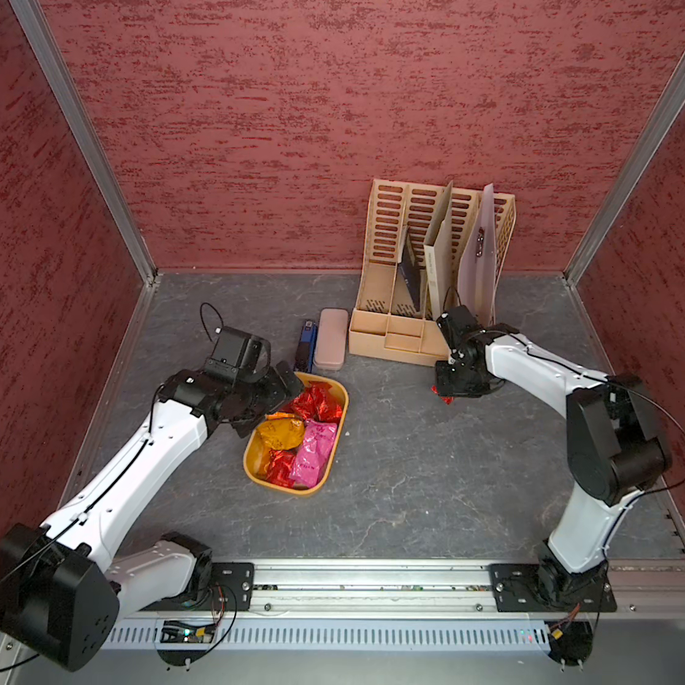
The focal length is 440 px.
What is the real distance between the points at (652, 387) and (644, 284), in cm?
22.8
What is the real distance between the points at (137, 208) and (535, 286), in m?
1.061
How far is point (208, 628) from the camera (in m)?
0.721
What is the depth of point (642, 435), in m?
0.519
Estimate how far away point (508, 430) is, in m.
0.953
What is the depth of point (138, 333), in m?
1.129
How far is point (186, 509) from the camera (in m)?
0.839
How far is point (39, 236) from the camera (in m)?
0.821
